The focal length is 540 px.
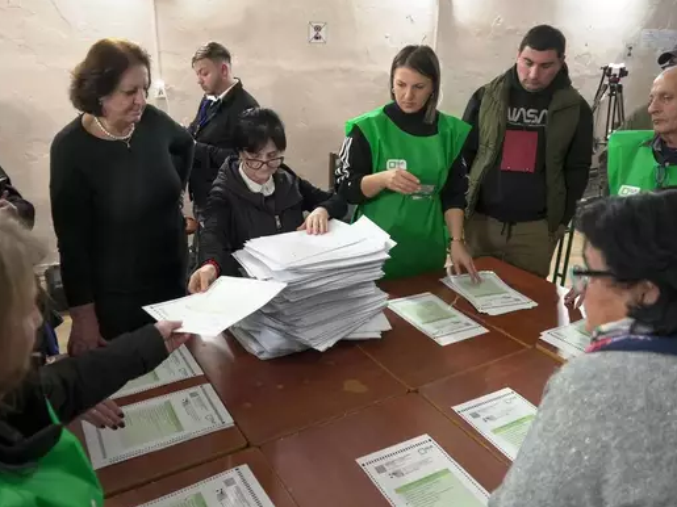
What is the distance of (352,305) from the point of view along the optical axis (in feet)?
4.64

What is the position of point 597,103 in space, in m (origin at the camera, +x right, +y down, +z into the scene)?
(2.48, -1.44, 5.20)

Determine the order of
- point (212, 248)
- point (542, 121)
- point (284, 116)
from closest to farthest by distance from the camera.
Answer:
point (212, 248), point (542, 121), point (284, 116)

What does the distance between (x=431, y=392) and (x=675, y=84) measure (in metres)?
1.29

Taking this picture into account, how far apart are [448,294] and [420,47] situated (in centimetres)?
84

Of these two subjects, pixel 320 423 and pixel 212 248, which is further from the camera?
pixel 212 248

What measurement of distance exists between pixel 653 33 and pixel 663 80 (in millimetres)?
4351

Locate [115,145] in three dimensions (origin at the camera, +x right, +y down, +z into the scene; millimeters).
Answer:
(-651, -316, 1561)

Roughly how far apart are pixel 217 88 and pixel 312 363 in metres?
2.19

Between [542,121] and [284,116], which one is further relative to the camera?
[284,116]

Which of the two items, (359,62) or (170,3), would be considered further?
(359,62)

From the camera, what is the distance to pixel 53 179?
1494 millimetres

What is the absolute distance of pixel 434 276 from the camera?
186 centimetres

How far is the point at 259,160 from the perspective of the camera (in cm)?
166

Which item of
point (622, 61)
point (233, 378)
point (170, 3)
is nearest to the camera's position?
point (233, 378)

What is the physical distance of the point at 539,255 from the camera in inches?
96.4

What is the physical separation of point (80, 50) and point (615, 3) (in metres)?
4.52

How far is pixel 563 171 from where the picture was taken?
7.85 feet

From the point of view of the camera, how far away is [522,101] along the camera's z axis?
7.63ft

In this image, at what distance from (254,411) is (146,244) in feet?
2.61

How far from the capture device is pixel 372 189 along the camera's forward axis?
1.89 m

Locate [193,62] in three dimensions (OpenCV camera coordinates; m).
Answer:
(-0.82, -1.09, 3.05)

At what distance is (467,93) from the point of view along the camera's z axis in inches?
176
